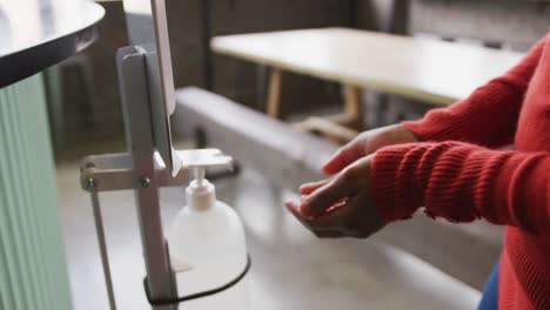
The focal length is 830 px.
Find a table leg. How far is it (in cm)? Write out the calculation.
Position in the image: (274, 94)
Edges: (274, 118), (275, 68)
Size in pixels = √((275 − 274)² + (118 − 68)²) = 50 px
Real size ≈ 21.5 cm
Depth = focal length × real size / size in pixels = 830 × 21.5 / 50 = 356.9 cm
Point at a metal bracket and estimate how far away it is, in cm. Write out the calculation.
Position in the image: (122, 173)
Edges: (80, 172), (188, 175)
Size in pixels = √((188 − 80)² + (175 − 172)²) = 108 px
Real size ≈ 12.8 cm
Depth = focal length × real size / size in pixels = 830 × 12.8 / 108 = 98.4 cm
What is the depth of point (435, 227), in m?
1.902
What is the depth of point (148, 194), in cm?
99.0
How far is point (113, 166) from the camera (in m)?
1.005
